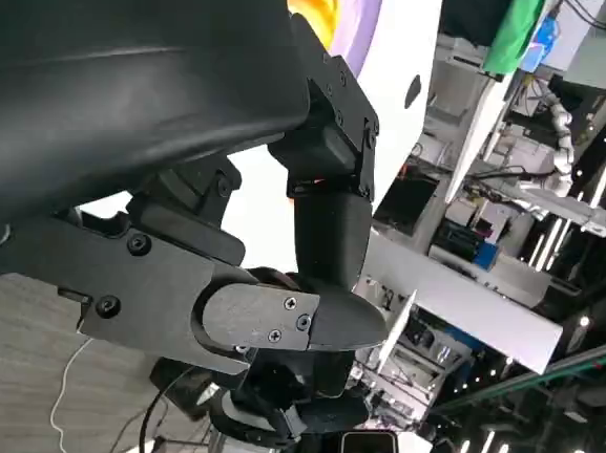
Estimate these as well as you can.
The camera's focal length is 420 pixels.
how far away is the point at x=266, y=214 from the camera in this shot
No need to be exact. Approximately 42 cm.
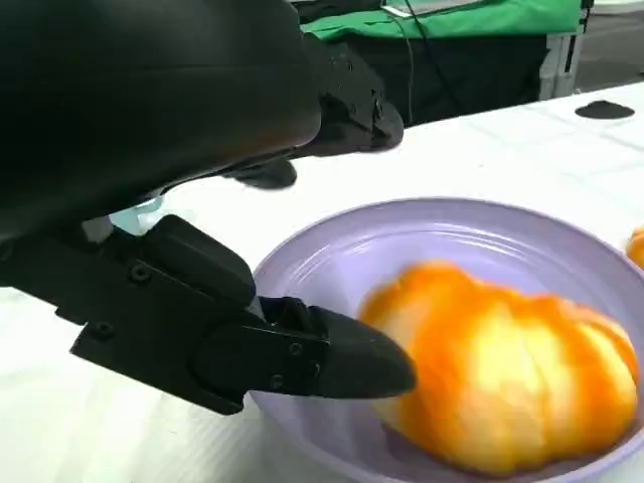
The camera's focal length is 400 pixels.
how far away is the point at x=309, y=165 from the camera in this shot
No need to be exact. Approximately 45 cm.
